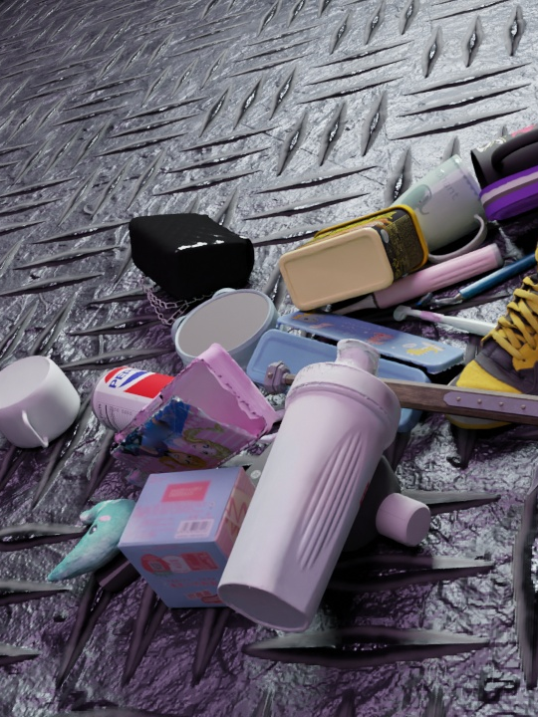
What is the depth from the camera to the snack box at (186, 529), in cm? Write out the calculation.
Edges: (186, 471), (186, 608)
Real size parallel to the image plane: about 11.5 cm
Size in the image = 608 - 471 = 137 px
Focal length: about 910 px
Distance from the camera = focal length * real size / size in the image = 910 * 11.5 / 137 = 76.4 cm
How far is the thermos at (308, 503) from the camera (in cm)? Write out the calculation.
Edges: (370, 347), (249, 619)
Real size parallel to the image plane: about 23.2 cm
Size in the image = sqrt((370 - 249)^2 + (619 - 347)^2) = 298 px
Distance from the camera = focal length * real size / size in the image = 910 * 23.2 / 298 = 70.8 cm
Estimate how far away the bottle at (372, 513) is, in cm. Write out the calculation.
Edges: (253, 468), (428, 531)
Real size parallel to the image plane: about 16.0 cm
Size in the image = sqrt((428 - 253)^2 + (531 - 468)^2) = 186 px
Distance from the camera = focal length * real size / size in the image = 910 * 16.0 / 186 = 78.3 cm
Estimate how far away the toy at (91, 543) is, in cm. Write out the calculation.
Edges: (47, 580), (134, 502)
Real size parallel to the image plane: about 11.0 cm
Size in the image = sqrt((134 - 47)^2 + (580 - 502)^2) = 117 px
Distance from the camera = focal length * real size / size in the image = 910 * 11.0 / 117 = 85.6 cm
